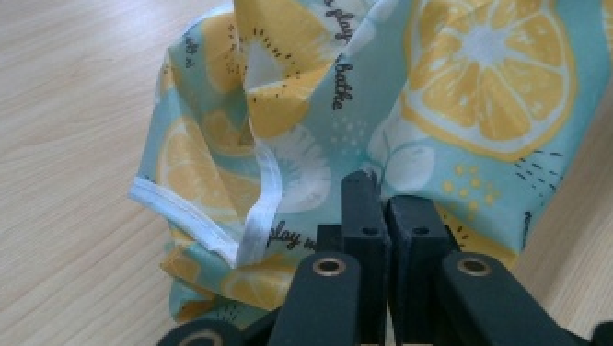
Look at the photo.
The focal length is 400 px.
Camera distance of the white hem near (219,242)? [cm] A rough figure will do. about 15 cm
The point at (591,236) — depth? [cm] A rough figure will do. about 20 cm
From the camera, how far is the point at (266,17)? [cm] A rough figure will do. about 13 cm
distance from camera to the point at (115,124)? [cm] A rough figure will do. about 28 cm
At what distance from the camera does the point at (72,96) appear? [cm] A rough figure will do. about 30 cm
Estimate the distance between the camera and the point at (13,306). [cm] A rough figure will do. about 19 cm
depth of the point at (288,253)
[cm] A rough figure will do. about 14 cm
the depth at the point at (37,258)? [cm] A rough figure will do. about 21 cm
